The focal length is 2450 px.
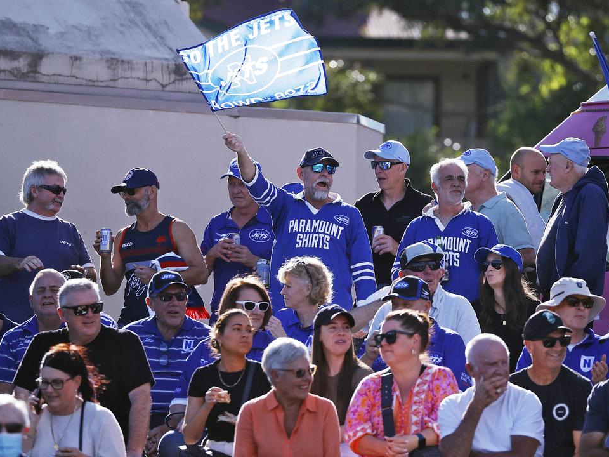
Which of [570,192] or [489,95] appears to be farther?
[489,95]

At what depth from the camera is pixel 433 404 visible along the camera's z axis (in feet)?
44.4

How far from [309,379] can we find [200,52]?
602 cm

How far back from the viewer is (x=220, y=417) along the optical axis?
47.2 ft

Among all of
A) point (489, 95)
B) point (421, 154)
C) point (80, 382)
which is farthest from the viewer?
point (489, 95)

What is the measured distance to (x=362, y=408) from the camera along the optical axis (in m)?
13.5

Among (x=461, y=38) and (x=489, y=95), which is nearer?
(x=461, y=38)

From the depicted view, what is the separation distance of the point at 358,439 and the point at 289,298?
291 centimetres

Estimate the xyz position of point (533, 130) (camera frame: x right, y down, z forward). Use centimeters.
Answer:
(485, -207, 5182)

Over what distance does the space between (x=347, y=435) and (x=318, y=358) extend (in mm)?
1134

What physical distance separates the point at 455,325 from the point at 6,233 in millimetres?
4259

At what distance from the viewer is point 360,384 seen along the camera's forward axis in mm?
13766

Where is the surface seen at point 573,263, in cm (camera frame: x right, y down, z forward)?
(190, 25, 1736)

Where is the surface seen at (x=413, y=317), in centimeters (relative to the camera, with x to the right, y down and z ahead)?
(61, 49, 1365)

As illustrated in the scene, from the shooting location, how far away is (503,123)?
182ft

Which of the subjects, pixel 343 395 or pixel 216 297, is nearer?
pixel 343 395

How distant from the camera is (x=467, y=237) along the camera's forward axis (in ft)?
57.2

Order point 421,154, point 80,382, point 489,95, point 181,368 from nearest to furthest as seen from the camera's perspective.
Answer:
point 80,382 → point 181,368 → point 421,154 → point 489,95

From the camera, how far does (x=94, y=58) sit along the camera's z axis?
23639 millimetres

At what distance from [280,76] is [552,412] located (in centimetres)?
554

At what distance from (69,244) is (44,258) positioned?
0.32 metres

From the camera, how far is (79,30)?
961 inches

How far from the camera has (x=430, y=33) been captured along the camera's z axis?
53658 mm
